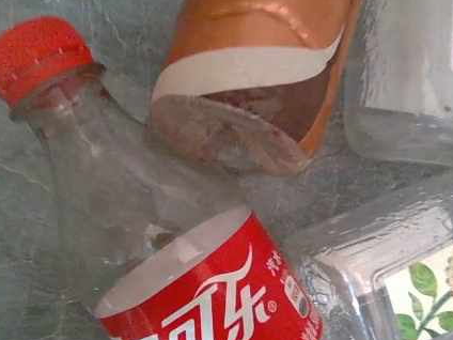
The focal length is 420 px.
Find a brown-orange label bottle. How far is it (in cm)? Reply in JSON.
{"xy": [258, 58], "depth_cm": 11.3}
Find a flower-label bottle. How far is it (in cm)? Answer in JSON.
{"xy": [448, 282], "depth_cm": 13.8}
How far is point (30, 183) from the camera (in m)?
0.157
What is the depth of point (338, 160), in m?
0.190
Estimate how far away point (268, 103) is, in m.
0.116
